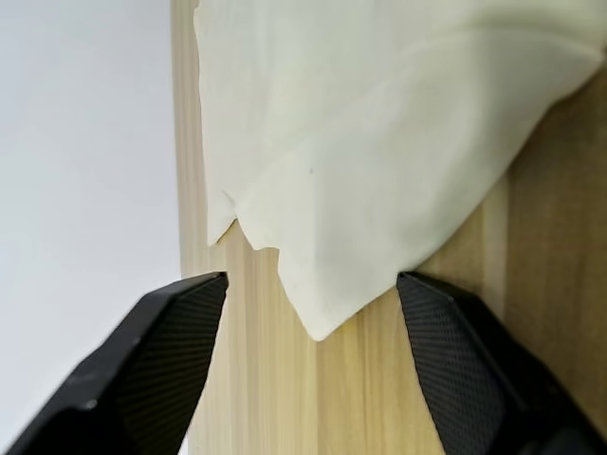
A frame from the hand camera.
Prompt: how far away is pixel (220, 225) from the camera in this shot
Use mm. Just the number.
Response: 284

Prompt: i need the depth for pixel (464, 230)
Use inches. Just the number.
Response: 3.4

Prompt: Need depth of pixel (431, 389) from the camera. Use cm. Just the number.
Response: 7.5

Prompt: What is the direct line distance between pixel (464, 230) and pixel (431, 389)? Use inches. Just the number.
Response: 1.8

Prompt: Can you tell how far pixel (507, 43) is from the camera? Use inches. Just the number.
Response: 2.9

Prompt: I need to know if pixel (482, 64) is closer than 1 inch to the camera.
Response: No

